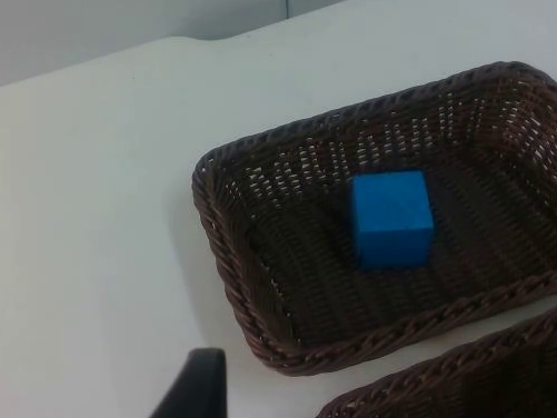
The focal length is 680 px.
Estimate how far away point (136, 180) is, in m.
0.589
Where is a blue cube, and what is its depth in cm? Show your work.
Pixel: (391, 219)
Edges: (389, 173), (395, 268)
Size in pixels = sqrt((395 - 389)^2 + (268 - 173)^2) = 95 px
Real size ≈ 7.0 cm
Distance from the camera = focal length * real size / size in pixels = 680 * 7.0 / 95 = 50.1 cm
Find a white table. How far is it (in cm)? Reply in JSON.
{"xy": [31, 262], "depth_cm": 54.7}
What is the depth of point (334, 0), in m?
0.747
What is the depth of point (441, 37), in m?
0.666
